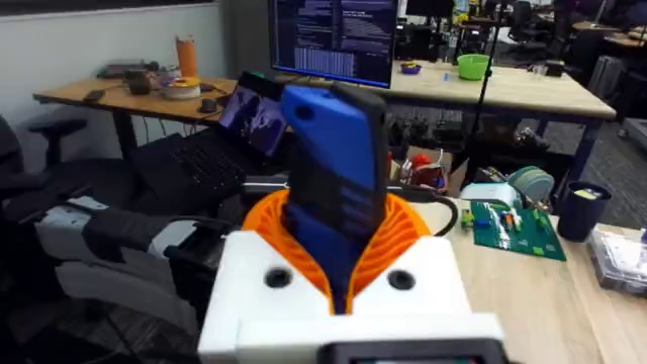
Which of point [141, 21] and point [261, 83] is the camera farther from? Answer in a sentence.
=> The farther one is point [141, 21].
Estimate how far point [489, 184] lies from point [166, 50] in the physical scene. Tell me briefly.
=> Best guess: 255 centimeters.
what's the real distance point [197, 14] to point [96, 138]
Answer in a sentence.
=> It comes to 131 centimeters.
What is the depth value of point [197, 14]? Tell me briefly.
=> Around 295 centimeters.
